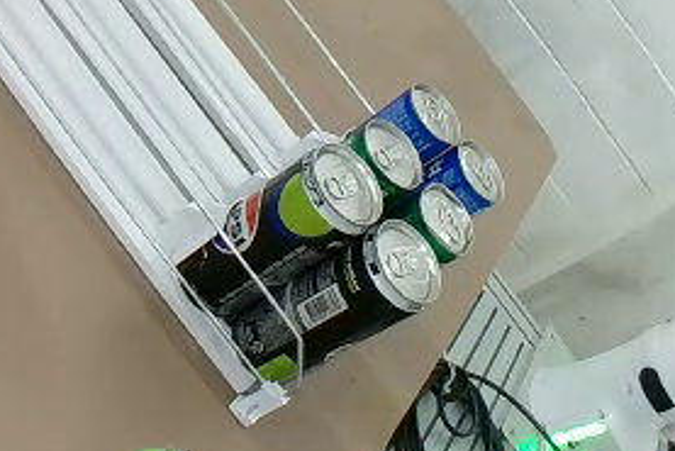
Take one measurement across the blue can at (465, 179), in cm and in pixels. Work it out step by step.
Physical span ≈ 5.0 cm
Edges: (445, 151), (487, 208)
Span in pixels = √((487 − 445)² + (208 − 151)²) = 71 px
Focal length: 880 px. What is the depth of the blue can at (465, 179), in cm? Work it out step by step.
Depth = focal length × physical span / span in pixels = 880 × 5.0 / 71 = 62.0 cm
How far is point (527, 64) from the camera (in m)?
2.034
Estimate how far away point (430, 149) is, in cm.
61.3
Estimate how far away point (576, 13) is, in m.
1.923
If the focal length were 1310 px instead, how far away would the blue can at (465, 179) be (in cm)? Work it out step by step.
Depth = focal length × physical span / span in pixels = 1310 × 5.0 / 71 = 92.3 cm
